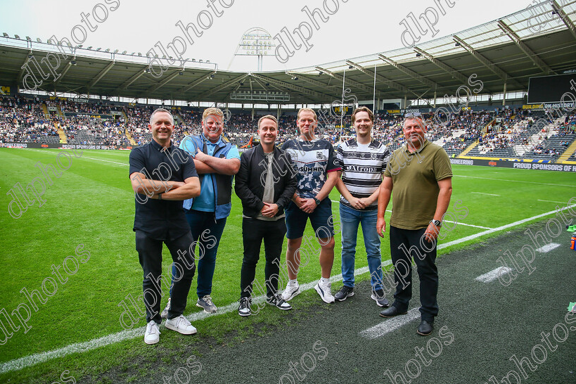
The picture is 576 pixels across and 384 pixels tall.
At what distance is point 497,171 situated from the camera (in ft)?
76.6

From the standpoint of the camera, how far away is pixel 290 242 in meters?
3.82

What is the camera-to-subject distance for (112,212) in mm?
7936

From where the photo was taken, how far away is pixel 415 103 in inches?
1967

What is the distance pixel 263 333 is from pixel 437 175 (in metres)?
2.15

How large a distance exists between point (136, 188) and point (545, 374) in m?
3.46

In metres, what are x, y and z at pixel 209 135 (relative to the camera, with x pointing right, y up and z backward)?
(-0.77, 0.56, -3.41)

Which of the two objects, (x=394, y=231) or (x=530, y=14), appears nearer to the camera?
(x=394, y=231)

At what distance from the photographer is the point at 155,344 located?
2.90 metres

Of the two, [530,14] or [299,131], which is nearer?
[299,131]

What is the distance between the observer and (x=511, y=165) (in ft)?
91.0

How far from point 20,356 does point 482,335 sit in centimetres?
388

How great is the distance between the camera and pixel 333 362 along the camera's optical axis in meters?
2.69

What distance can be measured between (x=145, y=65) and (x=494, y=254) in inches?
1613

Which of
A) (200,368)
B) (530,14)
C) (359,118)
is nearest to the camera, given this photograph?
(200,368)

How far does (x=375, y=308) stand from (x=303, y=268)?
140cm

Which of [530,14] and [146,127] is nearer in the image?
[530,14]

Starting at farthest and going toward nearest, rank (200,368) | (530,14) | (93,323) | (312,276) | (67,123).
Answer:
1. (67,123)
2. (530,14)
3. (312,276)
4. (93,323)
5. (200,368)

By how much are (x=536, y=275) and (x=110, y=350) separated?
5.20 m

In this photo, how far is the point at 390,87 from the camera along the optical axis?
4474 centimetres

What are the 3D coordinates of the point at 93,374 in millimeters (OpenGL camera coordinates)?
(-1395, -1307, -2464)

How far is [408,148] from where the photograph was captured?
3390mm

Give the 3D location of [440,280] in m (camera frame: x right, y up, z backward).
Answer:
(1.99, -1.16, -4.45)
